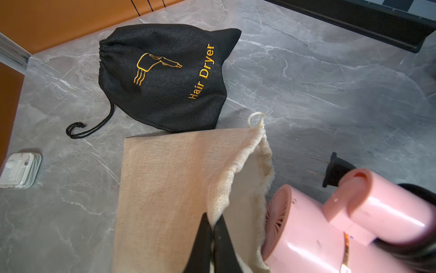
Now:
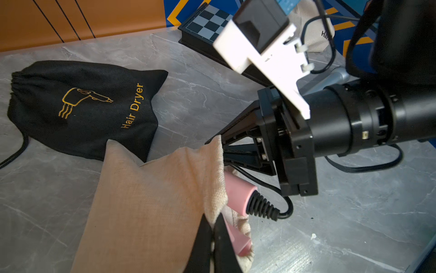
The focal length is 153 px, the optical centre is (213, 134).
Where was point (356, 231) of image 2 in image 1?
out of view
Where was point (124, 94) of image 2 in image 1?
[193, 58]
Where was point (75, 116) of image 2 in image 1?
[147, 83]
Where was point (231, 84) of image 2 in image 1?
[325, 43]
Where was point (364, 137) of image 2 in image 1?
moved
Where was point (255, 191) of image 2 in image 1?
moved
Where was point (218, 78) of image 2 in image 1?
[306, 36]
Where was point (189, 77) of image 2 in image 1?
[265, 38]
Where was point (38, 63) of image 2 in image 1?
[118, 29]
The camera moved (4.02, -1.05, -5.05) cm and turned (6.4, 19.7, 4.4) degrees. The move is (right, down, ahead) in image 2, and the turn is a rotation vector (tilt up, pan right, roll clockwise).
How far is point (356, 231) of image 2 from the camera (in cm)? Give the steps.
Match in image 1: out of view, so can't triangulate
Depth ~ 29.2 cm
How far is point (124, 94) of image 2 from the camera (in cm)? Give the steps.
Match in image 1: (193, 58)
Lens distortion: small, but non-square pixels can throw off triangulation
Depth ~ 26.0 cm
